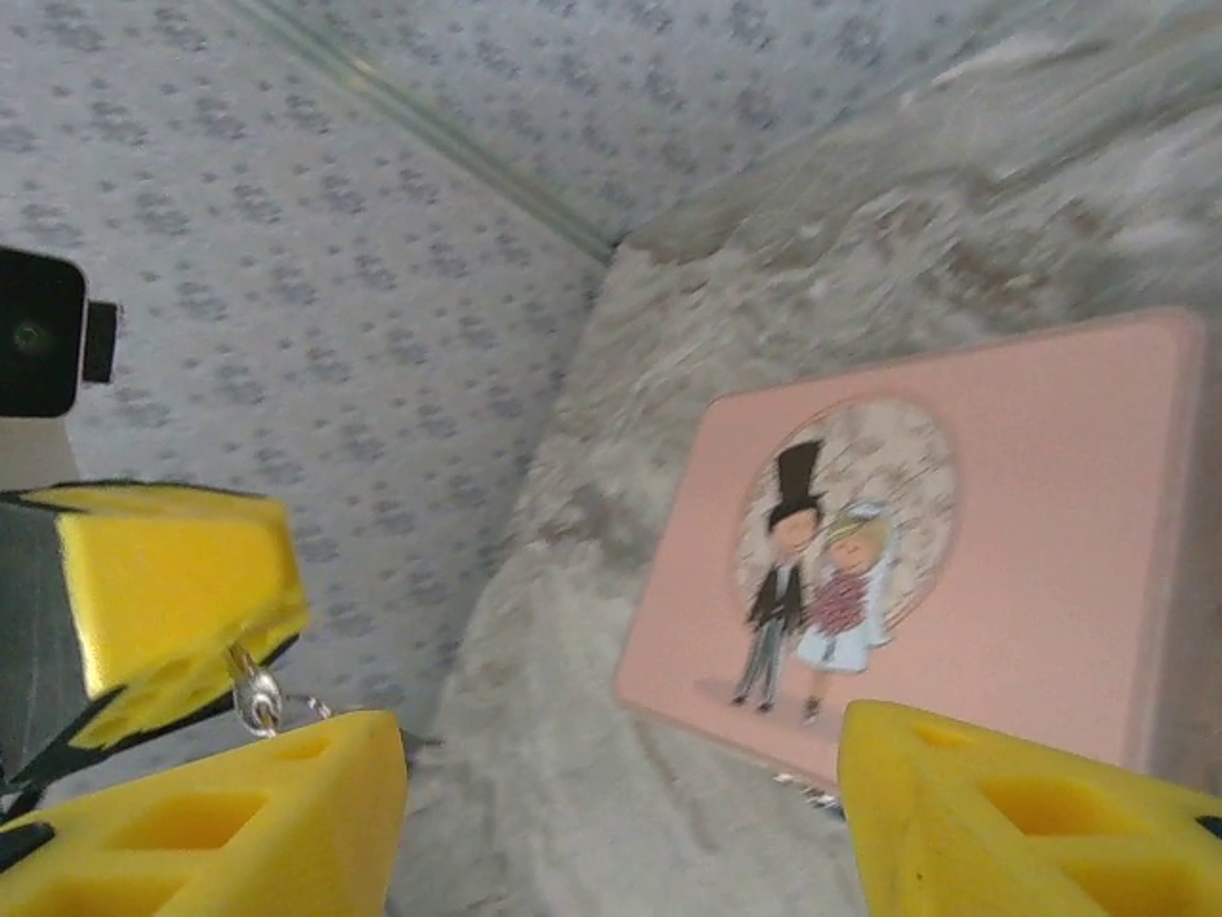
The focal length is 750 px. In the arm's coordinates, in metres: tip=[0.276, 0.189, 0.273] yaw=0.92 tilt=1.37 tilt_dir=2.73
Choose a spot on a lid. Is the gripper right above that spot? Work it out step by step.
Lid: pixel (936, 533)
Where the gripper would land: below the picture
Error right in the picture ≈ -0.014 m
Error up in the picture ≈ 0.134 m
Picture right, in the arm's axes = (cos(yaw), sin(yaw)) = (cos(0.92), sin(0.92)) = (0.606, 0.796)
Picture up, in the arm's axes = (-sin(yaw), cos(yaw)) = (-0.796, 0.606)
Move = error right × picture right + error up × picture up = -0.014 × (0.606, 0.796) + 0.134 × (-0.796, 0.606) = (-0.115, 0.070) m
Goal = tip + move = (0.276, 0.189) + (-0.115, 0.070) = (0.161, 0.259) m
Distance to move = √((-0.115)² + 0.070²) = 0.135 m
Lined up (within 0.02 m)? 0.135 ≥ 0.02, so no
